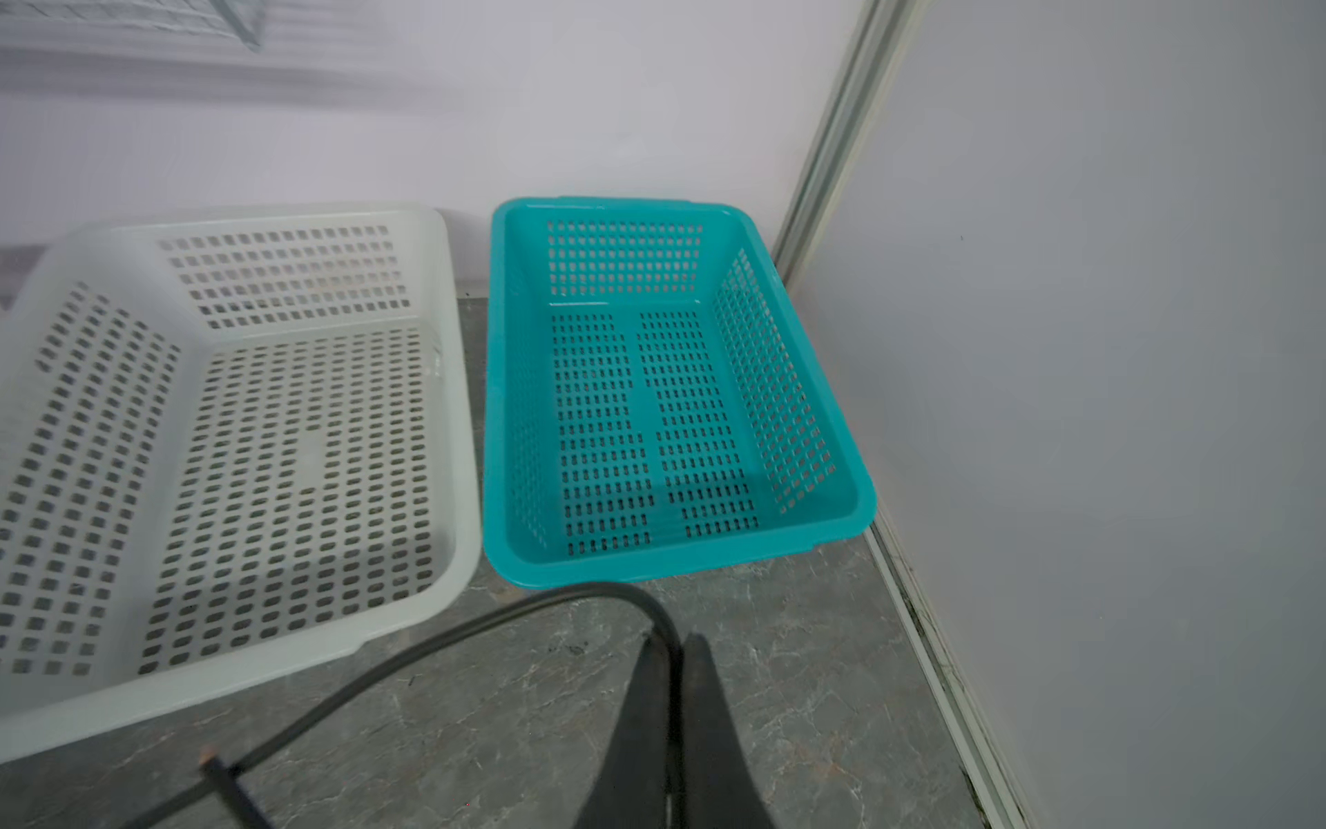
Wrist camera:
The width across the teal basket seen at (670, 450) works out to 257 mm.
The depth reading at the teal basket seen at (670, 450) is 440 mm.
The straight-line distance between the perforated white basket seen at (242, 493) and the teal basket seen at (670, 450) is 340 mm.
